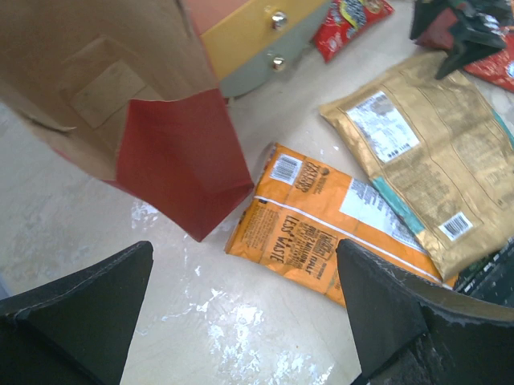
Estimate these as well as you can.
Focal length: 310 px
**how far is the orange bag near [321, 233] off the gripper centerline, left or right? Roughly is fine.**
9cm to the right.

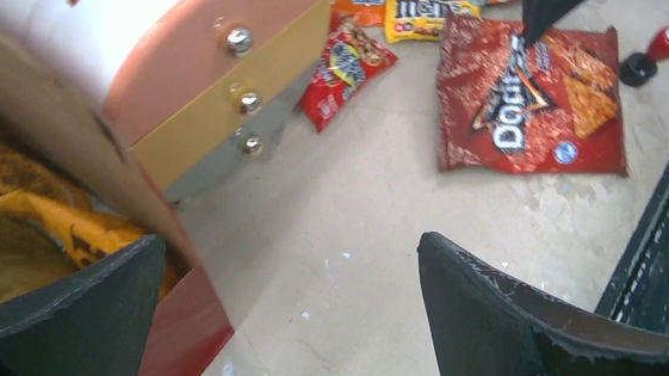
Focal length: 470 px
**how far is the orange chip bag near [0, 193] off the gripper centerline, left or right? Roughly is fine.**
22cm to the left.

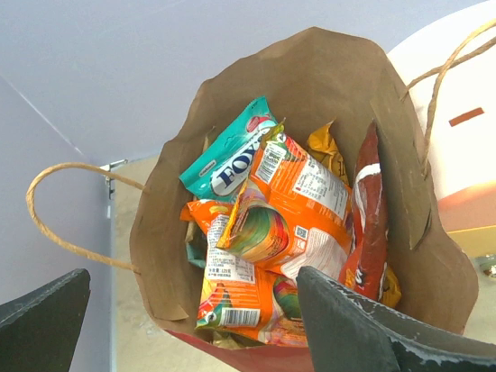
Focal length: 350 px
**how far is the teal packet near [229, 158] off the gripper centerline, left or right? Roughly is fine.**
3cm to the right.

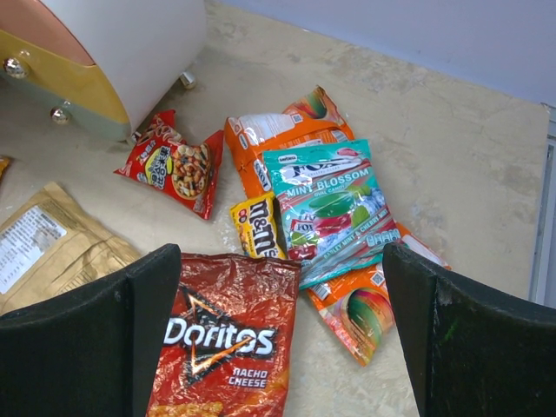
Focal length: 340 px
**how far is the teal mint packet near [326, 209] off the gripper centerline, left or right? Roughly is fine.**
5cm to the right.

